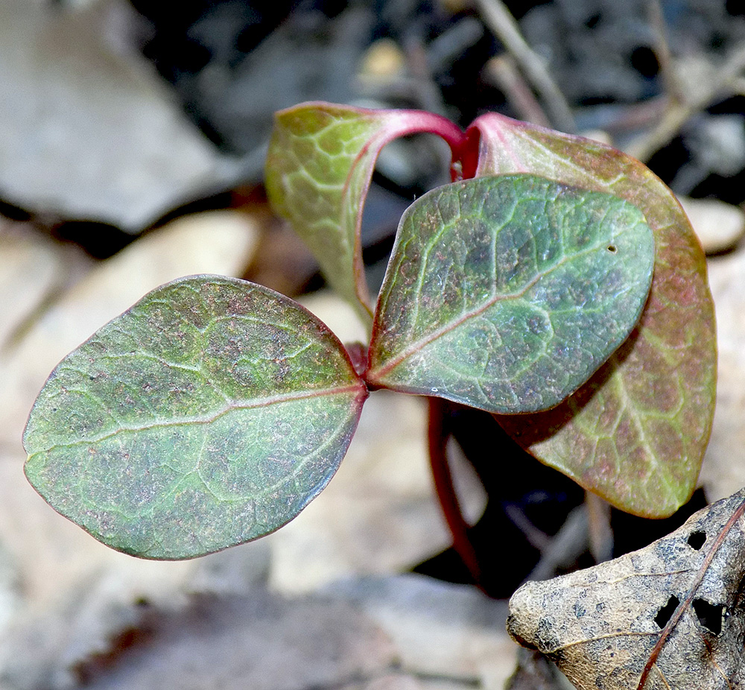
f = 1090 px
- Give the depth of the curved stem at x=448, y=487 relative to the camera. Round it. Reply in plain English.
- The camera is 9 centimeters from the curved stem at x=448, y=487.
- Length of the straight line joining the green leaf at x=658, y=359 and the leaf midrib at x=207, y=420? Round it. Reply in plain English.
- I get 3 centimeters.
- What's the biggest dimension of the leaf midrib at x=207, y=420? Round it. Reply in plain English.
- Roughly 2 centimeters at its longest.
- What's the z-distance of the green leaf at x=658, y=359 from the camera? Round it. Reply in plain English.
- The camera is 8 centimeters from the green leaf at x=658, y=359.
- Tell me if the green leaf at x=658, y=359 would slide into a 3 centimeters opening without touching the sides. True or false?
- True
